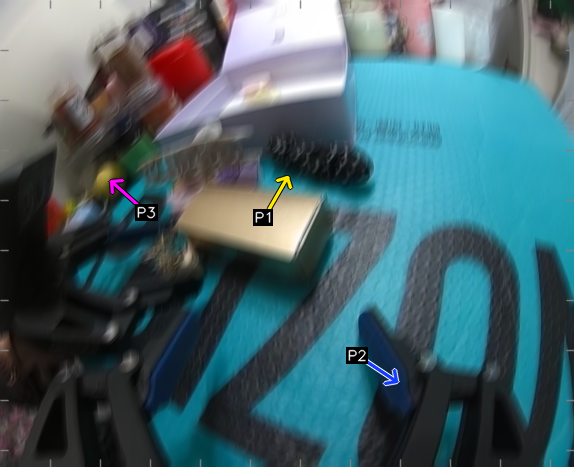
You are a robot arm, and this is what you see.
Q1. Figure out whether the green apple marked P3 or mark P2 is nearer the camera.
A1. Mark P2

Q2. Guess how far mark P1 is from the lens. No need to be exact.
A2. 215 mm

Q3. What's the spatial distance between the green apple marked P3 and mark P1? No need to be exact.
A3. 285 mm

